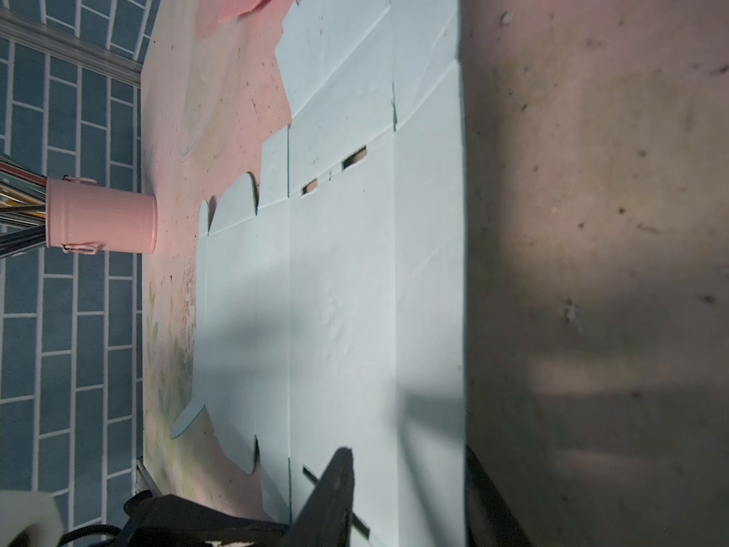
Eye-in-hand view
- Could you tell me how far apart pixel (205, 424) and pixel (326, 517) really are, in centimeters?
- 30.7 cm
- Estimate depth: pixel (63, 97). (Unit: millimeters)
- 665 mm
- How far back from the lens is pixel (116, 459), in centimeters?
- 61.7 cm
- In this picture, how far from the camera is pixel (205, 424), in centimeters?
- 32.0 cm
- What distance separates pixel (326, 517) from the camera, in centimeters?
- 6.7 cm
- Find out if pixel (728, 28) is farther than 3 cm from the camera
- yes
